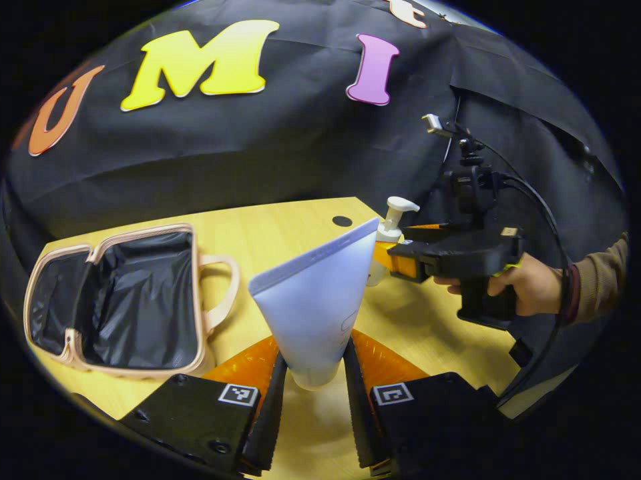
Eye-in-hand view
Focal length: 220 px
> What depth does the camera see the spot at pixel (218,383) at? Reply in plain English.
Roughly 6.1 centimeters from the viewpoint.
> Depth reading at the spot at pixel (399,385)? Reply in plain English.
The spot at pixel (399,385) sits about 6.1 centimeters away.
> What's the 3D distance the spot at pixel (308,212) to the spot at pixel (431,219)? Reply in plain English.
That's roughly 48.6 centimeters.
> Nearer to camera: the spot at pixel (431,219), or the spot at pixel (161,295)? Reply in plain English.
The spot at pixel (161,295), by the look of it.
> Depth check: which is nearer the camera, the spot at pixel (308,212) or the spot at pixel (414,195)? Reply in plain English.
The spot at pixel (308,212).
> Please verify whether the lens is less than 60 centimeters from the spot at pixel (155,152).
Yes
